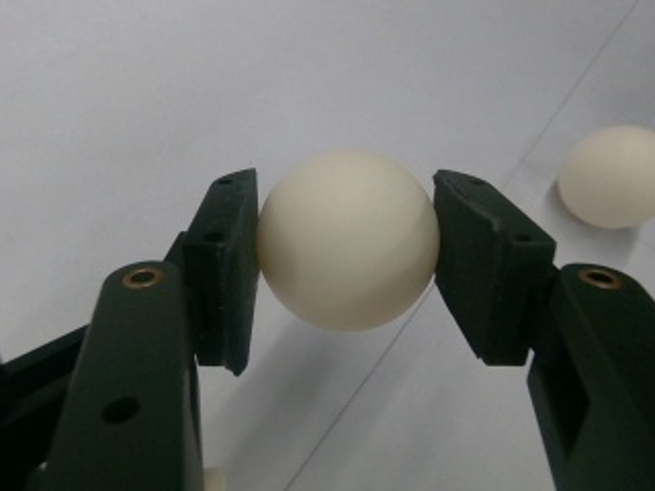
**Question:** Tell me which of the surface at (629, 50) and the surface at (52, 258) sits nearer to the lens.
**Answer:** surface at (52, 258)

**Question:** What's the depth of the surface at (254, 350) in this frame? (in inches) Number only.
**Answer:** 5.7

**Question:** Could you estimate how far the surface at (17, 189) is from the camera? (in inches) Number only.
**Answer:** 6.3

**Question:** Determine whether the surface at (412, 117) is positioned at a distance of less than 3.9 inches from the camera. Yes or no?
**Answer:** no

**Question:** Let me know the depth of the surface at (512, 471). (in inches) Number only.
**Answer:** 5.5

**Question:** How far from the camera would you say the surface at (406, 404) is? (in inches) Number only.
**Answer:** 5.7

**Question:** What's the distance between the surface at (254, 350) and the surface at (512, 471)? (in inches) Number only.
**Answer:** 3.5

